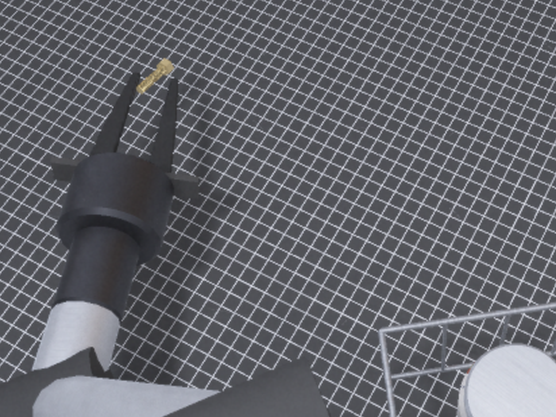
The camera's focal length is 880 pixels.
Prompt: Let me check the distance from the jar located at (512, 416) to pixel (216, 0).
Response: 567 mm

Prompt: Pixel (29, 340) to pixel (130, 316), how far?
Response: 88 mm

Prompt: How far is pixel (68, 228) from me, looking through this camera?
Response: 691 mm

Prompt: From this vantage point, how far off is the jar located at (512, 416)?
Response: 559 mm

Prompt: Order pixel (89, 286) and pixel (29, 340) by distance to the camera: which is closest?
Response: pixel (89, 286)

